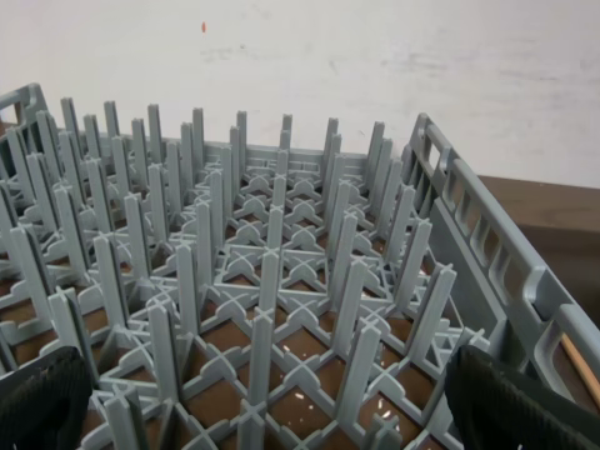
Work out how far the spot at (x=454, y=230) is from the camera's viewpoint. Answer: About 35.7 centimeters.
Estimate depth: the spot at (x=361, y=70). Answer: About 54.4 centimeters.
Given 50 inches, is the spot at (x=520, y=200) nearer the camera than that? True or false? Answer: True.
